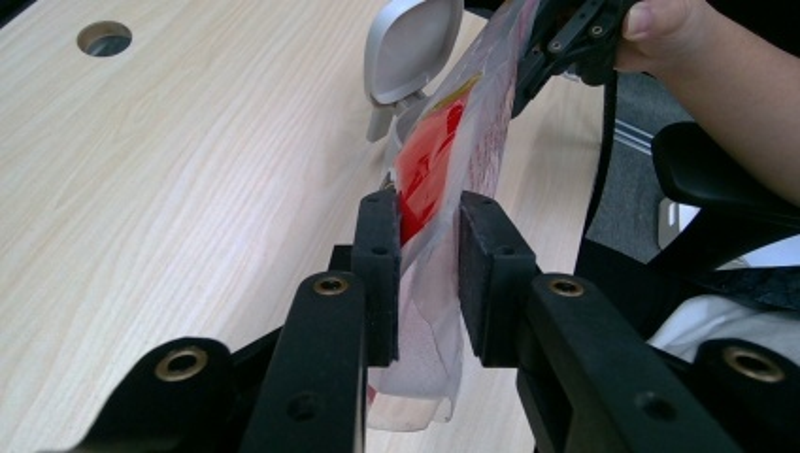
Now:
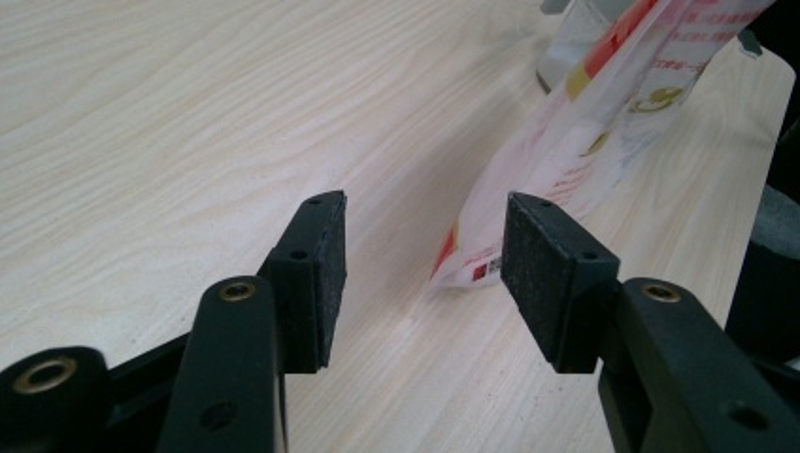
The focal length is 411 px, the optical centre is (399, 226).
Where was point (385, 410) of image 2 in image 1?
out of view
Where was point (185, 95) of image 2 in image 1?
[88, 369]
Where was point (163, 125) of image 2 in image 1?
[80, 409]
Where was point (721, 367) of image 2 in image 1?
on the gripper
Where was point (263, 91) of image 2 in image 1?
[150, 335]
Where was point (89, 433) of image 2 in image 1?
on the gripper
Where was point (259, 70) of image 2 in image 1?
[140, 313]
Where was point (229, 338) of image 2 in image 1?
on the gripper
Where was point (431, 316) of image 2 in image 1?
out of view
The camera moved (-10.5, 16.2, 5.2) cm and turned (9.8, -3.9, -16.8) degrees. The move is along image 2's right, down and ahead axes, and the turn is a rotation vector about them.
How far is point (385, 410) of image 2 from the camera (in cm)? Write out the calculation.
Same point in image 1: out of view, so can't triangulate
Depth ~ 17.6 cm
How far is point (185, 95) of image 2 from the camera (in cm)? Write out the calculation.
Same point in image 1: (88, 369)
Lens distortion: small
Corrected for the turn = (88, 369) rotated by (-9.8, 3.9, 16.8) degrees = (76, 347)
Parallax in y = 347 - 95 = 252 px
Pixels from centre = 347 - 226 = 121 px
Depth = (focal length * move down - pixels from centre * move ahead) / parallax = (411 * 16.2 - 121 * 5.2) / 252 = (6658.2 - 629.2) / 252 = 6029 / 252 = 23.9 cm
